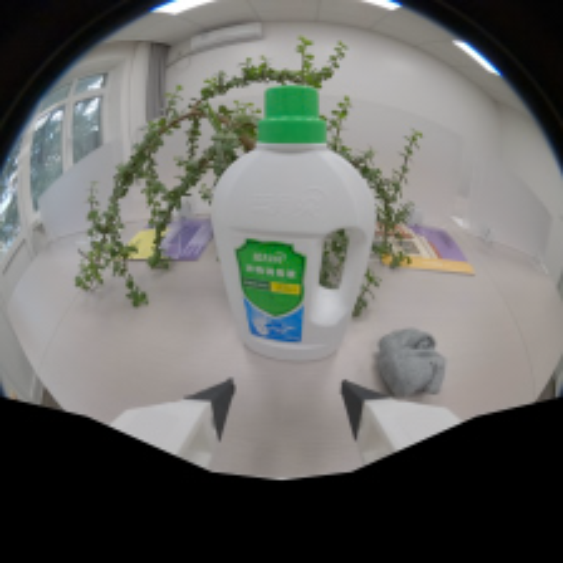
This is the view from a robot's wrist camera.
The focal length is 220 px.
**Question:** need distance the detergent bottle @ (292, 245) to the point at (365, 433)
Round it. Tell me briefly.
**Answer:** The distance is about 5in.

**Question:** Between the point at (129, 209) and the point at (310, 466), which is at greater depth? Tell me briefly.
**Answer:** It would be the point at (129, 209).

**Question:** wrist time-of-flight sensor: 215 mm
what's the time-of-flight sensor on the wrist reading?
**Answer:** 215 mm

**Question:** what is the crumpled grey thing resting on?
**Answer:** the table

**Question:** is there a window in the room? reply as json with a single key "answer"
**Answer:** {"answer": "yes"}

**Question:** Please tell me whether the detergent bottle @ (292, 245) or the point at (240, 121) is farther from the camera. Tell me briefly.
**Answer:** The point at (240, 121) sits farther back.

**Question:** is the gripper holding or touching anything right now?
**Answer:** no, the gripper is open and isn't holding anything.

